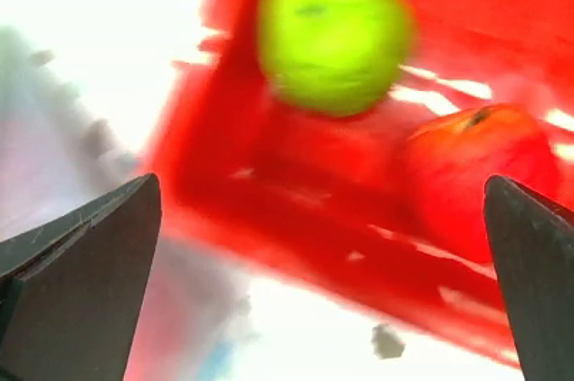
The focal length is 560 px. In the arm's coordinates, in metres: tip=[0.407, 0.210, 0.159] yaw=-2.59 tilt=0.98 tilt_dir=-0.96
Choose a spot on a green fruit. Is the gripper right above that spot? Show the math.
Green fruit: pixel (334, 39)
Going straight down, the gripper lands at: (345, 184)
Gap right in the image: about -0.002 m
Gap up in the image: about 0.059 m
Image right, in the arm's axes = (cos(yaw), sin(yaw)) = (cos(-2.59), sin(-2.59)) = (-0.852, -0.524)
Image up, in the arm's axes = (-sin(yaw), cos(yaw)) = (0.524, -0.852)
Move = gap right * image right + gap up * image up = -0.002 * (-0.852, -0.524) + 0.059 * (0.524, -0.852) = (0.033, -0.049) m
Target = tip + move = (0.407, 0.210) + (0.033, -0.049) = (0.440, 0.161) m
Distance to move = sqrt(0.033^2 + (-0.049)^2) = 0.059 m
Lined up (within 0.02 m)? 0.059 >= 0.02, so no
